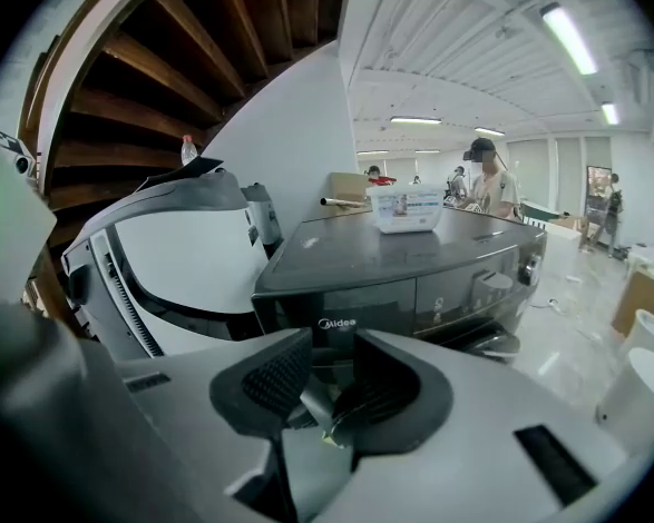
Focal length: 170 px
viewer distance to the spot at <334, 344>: 22.1 cm
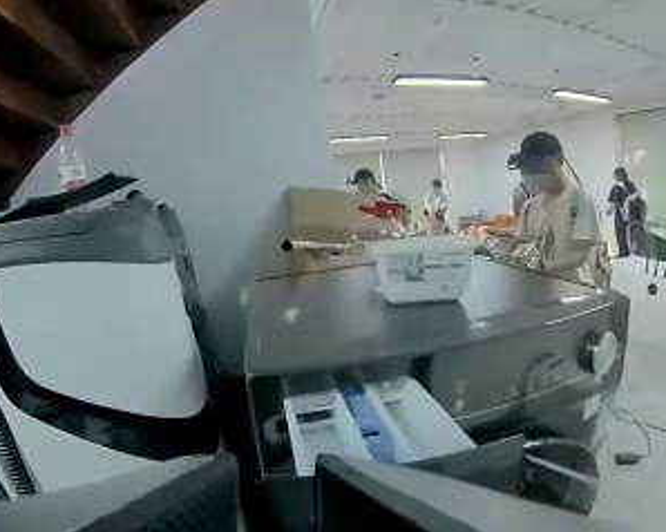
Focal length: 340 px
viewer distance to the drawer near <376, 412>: 34.7 cm
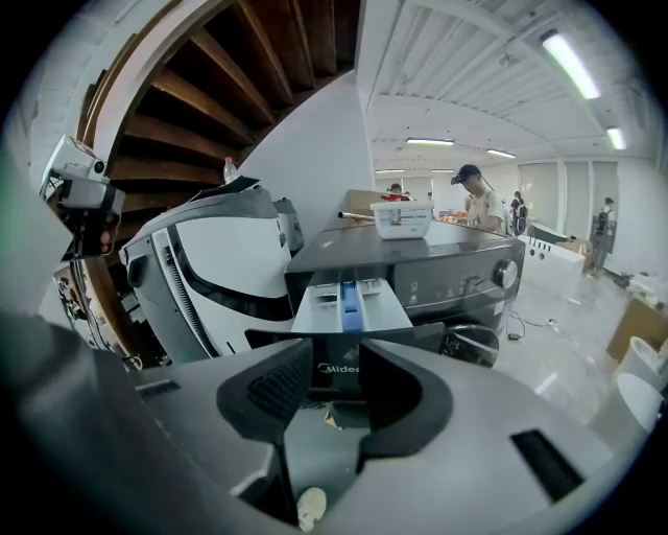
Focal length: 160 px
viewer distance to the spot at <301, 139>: 130.9 cm
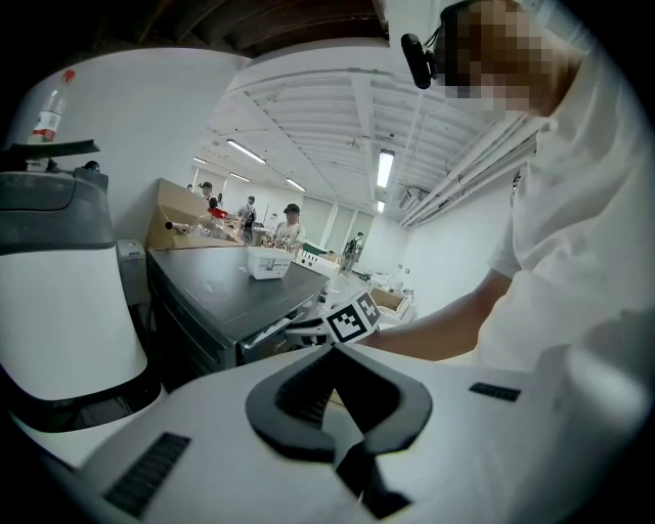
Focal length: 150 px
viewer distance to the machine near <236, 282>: 41.2 cm
